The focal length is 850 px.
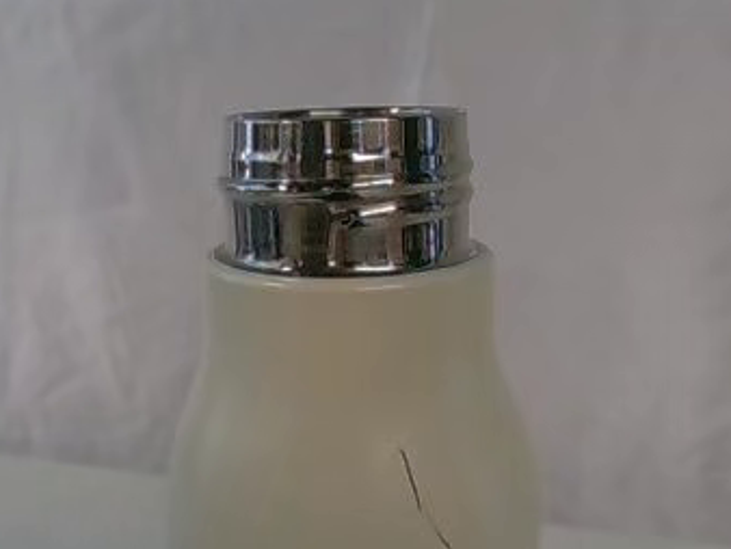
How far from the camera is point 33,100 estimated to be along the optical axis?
1.839 ft

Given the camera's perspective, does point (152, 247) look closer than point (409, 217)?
No

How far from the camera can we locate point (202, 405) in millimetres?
136

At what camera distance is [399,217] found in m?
0.124

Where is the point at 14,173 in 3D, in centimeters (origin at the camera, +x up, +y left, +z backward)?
(6.8, 23.7, -57.4)

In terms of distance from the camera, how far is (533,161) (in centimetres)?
50.4

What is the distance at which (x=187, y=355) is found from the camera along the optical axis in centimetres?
57.5

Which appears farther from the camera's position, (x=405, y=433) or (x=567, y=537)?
(x=567, y=537)

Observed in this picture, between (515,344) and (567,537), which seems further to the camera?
(515,344)

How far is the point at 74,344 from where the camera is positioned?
1.935ft

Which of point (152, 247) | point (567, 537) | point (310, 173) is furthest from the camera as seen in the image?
point (152, 247)

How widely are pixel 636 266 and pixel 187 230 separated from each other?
27.8 centimetres

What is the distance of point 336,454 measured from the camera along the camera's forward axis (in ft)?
0.406

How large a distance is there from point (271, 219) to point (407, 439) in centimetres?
3.8

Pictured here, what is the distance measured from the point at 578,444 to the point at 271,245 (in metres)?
0.442

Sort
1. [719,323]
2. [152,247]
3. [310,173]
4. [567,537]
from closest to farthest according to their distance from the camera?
[310,173] < [567,537] < [719,323] < [152,247]

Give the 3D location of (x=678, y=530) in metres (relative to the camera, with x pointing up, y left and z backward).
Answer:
(-0.160, -0.195, -0.525)

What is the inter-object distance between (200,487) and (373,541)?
30 mm

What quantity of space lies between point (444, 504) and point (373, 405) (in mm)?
19

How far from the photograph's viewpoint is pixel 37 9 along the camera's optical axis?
0.550 meters

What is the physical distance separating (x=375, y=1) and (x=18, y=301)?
31.7 cm

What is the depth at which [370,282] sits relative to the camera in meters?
0.123

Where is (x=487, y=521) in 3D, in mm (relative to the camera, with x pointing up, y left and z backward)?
(-39, -19, -131)
